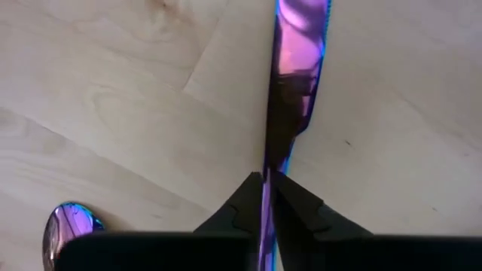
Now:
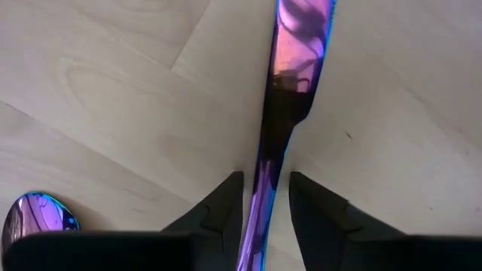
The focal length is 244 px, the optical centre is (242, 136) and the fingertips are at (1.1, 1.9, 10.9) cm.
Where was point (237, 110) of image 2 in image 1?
[243, 123]
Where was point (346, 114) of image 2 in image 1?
[343, 124]
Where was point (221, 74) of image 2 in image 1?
[227, 92]
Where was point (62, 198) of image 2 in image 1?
[89, 206]
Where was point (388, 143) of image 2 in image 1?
[385, 148]
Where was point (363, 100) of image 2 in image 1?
[359, 110]
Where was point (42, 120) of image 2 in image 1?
[73, 139]
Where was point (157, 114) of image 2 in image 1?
[171, 131]
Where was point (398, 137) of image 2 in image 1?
[394, 141]
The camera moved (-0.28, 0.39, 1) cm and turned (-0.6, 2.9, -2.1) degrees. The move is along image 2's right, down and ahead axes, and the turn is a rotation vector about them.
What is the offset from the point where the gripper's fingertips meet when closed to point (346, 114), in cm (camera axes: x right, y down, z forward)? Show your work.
Match in image 1: (343, 124)
Lens distortion: small
Corrected for the turn = (343, 124) rotated by (0.6, -2.9, 2.1) degrees = (329, 125)
Disparity in x = 329 − 346 = -17 px
Pixels from centre = 329 − 242 = 87 px
Depth = (focal length × move right − pixels from centre × move ahead) / disparity = (244 × (-0.28) − 87 × 1) / (-17) = (-68.32 − 87) / (-17) = -155.32 / (-17) = 9.1 cm
Right of the camera = (x − centre x) × depth / focal length = (346 − 242) × 9.1 / 244 = 3.9 cm
Down from the camera = (y − centre y) × depth / focal length = (114 − 136) × 9.1 / 244 = -0.8 cm
Offset = (right, down, depth) − fingertips = (3.9, -0.8, 9.1) − (1.1, 1.9, 10.9) = (2.8, -2.7, -1.8) cm
Between the fingers? no
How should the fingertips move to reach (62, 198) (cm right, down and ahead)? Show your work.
Match in image 1: (89, 206)
Lens distortion: small
Corrected for the turn = (89, 206) rotated by (0.6, -2.9, 2.1) degrees = (69, 200)
Disparity in x = 69 − 62 = 7 px, too small to triangulate
Estimated depth ≈ 10.8 cm
Right of the camera = (x − centre x) × depth / focal length = (62 − 242) × 10.8 / 244 = -8.0 cm
Down from the camera = (y − centre y) × depth / focal length = (198 − 136) × 10.8 / 244 = 2.7 cm
Offset = (right, down, depth) − fingertips = (-8.0, 2.7, 10.8) − (1.1, 1.9, 10.9) = (-9.1, 0.8, -0.1) cm
Between the fingers? no
